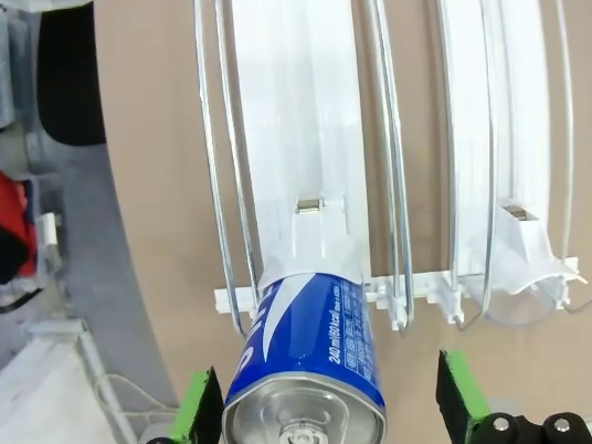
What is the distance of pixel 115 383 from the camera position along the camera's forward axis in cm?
138.9

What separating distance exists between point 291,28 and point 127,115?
0.11 meters

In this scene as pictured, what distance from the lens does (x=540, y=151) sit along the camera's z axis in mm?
209

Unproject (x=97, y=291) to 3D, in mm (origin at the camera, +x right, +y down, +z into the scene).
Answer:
(-713, 232, 1296)

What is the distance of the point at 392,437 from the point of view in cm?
28.1

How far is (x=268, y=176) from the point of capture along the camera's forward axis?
0.23 m

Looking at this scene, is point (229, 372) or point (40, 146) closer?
point (229, 372)

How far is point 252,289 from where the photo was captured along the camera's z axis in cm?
24.9

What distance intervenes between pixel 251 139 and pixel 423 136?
0.10m

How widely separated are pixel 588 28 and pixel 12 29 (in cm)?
149.3

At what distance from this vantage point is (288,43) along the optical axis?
0.676 ft

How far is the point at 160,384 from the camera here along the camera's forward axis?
1375 millimetres

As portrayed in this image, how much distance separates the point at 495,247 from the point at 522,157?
2.29 inches

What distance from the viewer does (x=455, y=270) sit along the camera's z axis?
227 mm

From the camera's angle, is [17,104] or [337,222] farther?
[17,104]

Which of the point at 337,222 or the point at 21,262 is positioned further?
the point at 21,262

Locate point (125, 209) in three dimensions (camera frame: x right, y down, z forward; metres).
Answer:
(-0.110, -0.010, 0.243)

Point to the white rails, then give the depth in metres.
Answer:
(310,139), 0.219 metres

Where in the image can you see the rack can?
(310, 350)
